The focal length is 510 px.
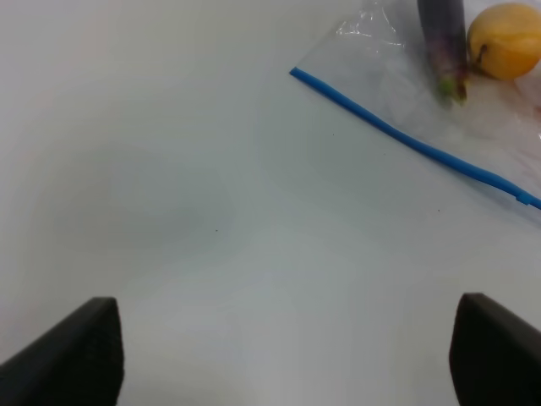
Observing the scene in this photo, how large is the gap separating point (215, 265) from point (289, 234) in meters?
0.06

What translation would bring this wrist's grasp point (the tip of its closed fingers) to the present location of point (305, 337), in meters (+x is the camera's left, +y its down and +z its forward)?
(-0.016, 0.051, 0.193)

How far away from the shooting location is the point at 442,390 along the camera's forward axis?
30.2 centimetres

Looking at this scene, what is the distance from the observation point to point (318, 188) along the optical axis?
14.92 inches

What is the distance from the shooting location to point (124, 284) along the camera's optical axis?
0.33m

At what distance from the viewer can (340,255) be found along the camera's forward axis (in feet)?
1.15

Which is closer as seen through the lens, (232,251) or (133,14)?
(232,251)

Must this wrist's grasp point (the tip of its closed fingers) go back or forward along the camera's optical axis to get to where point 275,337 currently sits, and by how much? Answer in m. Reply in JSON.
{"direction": "forward", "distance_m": 0.192}

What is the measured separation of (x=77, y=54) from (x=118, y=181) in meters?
0.14

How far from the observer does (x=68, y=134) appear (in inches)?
15.44

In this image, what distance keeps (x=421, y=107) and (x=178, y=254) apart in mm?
229

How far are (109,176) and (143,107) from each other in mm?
71

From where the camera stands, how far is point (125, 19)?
1.559ft

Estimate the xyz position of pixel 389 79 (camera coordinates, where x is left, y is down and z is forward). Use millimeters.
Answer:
(-97, -106, 434)

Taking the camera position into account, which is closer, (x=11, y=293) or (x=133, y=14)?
(x=11, y=293)

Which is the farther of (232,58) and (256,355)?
(232,58)

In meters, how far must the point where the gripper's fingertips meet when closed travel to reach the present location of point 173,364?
0.20

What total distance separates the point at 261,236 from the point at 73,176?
5.62 inches

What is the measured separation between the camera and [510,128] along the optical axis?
41.2 cm

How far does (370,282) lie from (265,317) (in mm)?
74

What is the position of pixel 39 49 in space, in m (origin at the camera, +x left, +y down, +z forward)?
(0.202, -0.135, 0.445)

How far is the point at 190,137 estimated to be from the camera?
0.40 meters

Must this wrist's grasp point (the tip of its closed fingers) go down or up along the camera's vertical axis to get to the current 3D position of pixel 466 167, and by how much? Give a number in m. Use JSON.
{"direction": "up", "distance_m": 0.058}

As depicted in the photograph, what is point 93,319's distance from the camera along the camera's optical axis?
10.7 cm

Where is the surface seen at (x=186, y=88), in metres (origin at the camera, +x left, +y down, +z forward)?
(0.073, -0.098, 0.427)
